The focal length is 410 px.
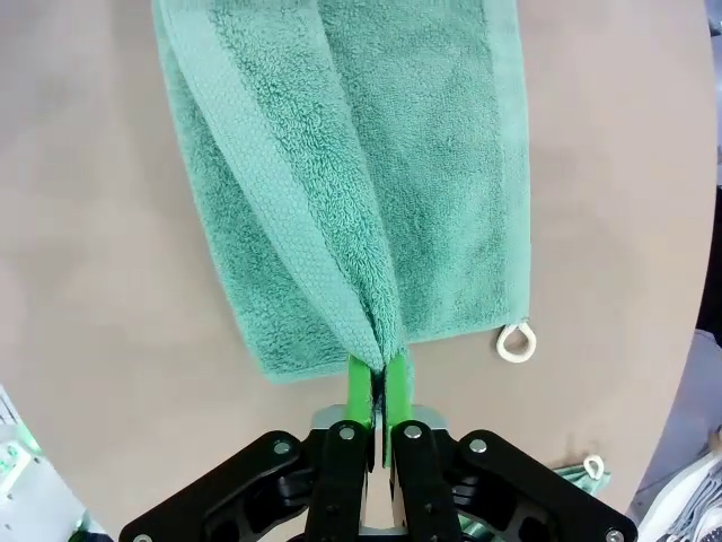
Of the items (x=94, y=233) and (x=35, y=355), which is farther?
(x=35, y=355)

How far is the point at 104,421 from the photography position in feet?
0.810

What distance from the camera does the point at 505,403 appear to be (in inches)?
10.88

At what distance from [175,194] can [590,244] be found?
25.2 cm

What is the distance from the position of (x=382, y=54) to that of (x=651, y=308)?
0.270 metres

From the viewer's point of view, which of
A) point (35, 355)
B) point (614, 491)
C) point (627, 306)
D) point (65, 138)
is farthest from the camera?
point (614, 491)

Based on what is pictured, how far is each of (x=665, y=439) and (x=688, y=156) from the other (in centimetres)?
43.9

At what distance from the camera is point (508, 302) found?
0.798 ft

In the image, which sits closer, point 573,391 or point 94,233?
point 94,233

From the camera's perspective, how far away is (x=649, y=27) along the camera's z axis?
187 millimetres

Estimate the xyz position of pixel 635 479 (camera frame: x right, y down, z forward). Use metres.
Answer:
(0.322, 0.237, 0.363)

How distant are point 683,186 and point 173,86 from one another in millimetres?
339

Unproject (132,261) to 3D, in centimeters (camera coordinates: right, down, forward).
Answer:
(-13.2, -1.0, 20.8)

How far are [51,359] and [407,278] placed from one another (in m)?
0.251

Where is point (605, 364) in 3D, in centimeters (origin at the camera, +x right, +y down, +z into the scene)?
(19.1, 6.8, 27.9)

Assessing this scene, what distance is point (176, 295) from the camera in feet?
0.718

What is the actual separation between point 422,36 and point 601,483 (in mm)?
391

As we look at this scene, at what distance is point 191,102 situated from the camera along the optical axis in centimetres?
17.5

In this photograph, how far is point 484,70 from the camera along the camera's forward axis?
7.54 inches

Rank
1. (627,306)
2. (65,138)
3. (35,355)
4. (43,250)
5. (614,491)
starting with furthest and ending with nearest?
1. (614,491)
2. (627,306)
3. (35,355)
4. (43,250)
5. (65,138)

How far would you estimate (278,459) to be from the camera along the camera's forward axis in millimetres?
93

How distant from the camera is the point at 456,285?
0.766 ft
